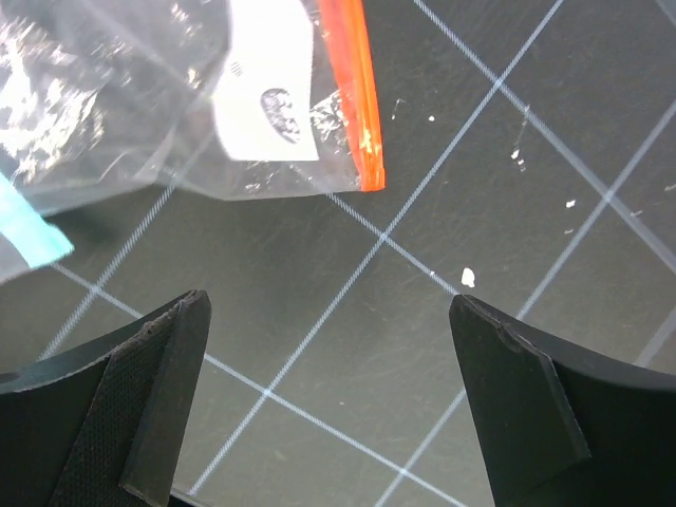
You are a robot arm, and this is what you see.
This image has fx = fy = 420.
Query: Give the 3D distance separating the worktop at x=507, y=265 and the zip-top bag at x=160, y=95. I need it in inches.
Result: approx. 8.4 inches
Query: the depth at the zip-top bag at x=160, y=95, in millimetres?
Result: approx. 198 millimetres
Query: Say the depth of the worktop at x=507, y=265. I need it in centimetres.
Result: approx. 25.2 centimetres
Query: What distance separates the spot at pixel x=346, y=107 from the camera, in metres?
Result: approx. 0.210 metres
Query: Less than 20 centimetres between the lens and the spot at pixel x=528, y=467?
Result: yes
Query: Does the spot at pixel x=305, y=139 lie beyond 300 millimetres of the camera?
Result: no
